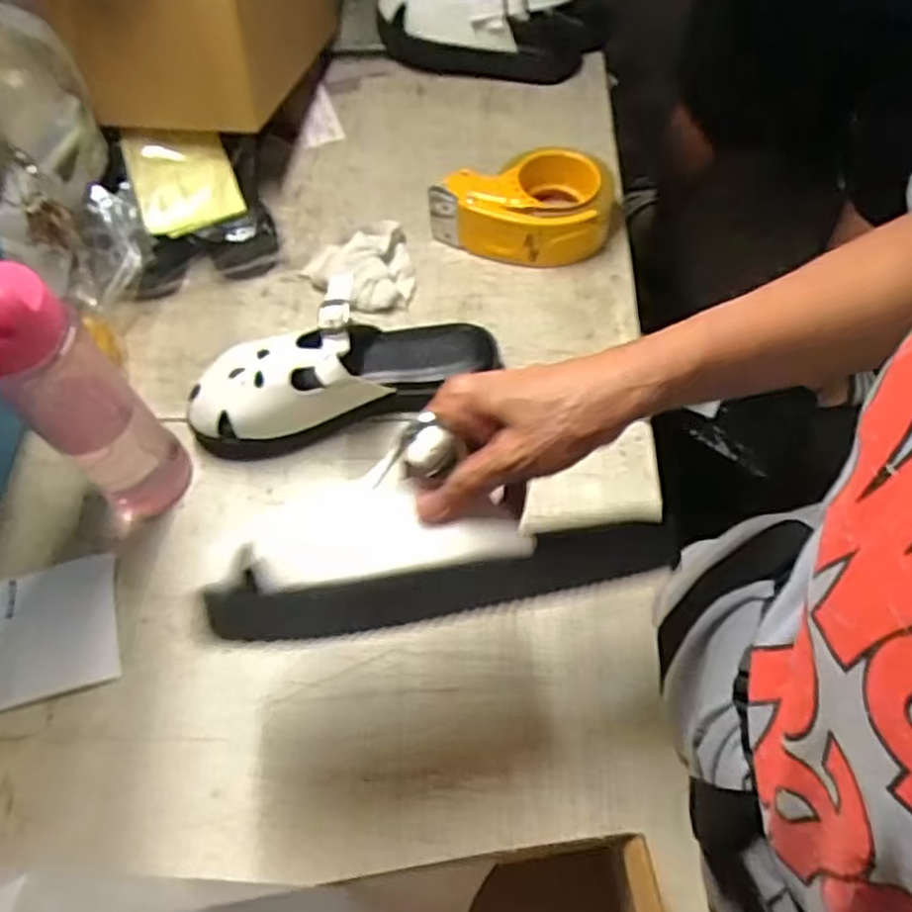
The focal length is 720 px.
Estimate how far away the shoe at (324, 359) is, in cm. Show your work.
Opposite edges: (189, 427), (487, 329)
True size across the line of sight ≈ 25.6 cm
Size in pixels = sqrt((487 - 189)^2 + (427 - 329)^2) = 314 px
Depth = focal length * true size / size in pixels = 720 * 25.6 / 314 = 58.7 cm
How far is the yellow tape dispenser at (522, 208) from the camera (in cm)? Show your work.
Opposite edges: (431, 221), (616, 200)
True size across the line of sight ≈ 17.8 cm
Size in pixels = sqrt((616 - 431)^2 + (221 - 200)^2) = 186 px
Depth = focal length * true size / size in pixels = 720 * 17.8 / 186 = 68.9 cm
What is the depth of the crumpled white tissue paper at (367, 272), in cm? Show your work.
Opposite edges: (299, 272), (415, 272)
True size across the line of sight ≈ 10.9 cm
Size in pixels = 415 - 299 = 116 px
Depth = focal length * true size / size in pixels = 720 * 10.9 / 116 = 67.7 cm
